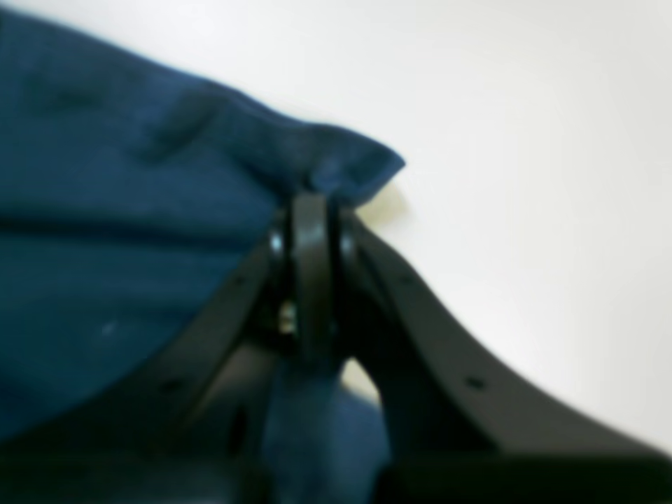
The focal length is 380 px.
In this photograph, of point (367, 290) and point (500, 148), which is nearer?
point (367, 290)

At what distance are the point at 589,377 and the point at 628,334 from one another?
0.067 feet

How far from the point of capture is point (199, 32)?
0.107m

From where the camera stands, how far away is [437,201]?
0.394ft

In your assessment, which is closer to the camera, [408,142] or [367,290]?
[367,290]

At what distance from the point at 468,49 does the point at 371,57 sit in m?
0.030

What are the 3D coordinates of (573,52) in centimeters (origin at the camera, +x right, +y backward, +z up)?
(7.5, -12.2, 6.3)

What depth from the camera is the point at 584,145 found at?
125 mm

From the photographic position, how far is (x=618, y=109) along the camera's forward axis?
0.411 feet

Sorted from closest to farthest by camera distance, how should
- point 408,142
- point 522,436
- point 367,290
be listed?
point 522,436 → point 367,290 → point 408,142

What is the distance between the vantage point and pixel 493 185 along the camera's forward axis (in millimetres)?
122

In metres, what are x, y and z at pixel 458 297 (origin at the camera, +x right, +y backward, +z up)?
(0.039, -0.124, -0.014)

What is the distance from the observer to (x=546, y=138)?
0.403 ft

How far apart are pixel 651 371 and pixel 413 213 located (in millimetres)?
105

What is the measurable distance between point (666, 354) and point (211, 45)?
7.17 inches

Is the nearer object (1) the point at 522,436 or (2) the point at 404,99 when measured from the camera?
(1) the point at 522,436

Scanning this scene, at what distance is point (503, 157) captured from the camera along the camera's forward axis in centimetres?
12.2

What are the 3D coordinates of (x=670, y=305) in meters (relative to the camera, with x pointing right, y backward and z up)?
(0.117, -0.136, -0.019)

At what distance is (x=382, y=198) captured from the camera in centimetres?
11.8

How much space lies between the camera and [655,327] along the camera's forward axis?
13.6 cm

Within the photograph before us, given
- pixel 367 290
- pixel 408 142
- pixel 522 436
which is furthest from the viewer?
pixel 408 142

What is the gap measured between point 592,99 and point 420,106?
57 mm
